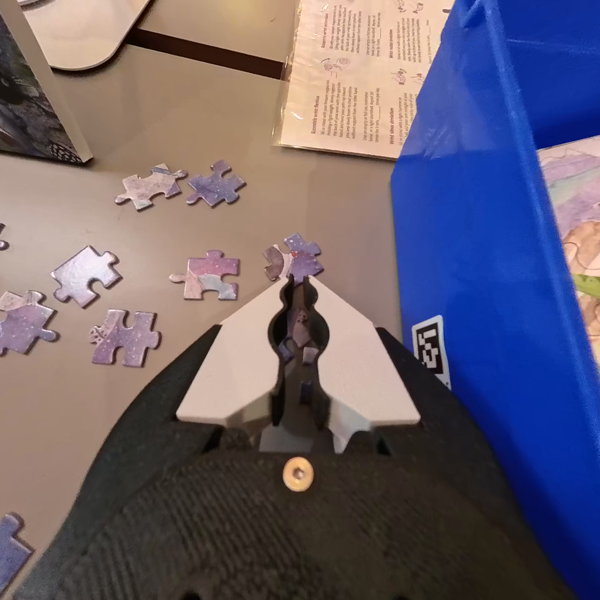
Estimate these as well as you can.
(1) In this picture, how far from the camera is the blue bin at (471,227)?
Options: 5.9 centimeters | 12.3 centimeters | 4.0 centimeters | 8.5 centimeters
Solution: 8.5 centimeters
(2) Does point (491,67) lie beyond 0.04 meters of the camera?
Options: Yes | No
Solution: Yes
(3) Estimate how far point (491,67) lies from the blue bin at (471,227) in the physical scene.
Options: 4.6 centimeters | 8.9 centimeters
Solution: 4.6 centimeters
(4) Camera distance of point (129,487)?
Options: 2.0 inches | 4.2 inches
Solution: 2.0 inches
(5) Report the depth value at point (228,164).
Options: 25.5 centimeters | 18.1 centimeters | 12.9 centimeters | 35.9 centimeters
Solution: 18.1 centimeters
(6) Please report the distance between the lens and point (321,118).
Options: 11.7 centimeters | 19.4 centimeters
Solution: 19.4 centimeters
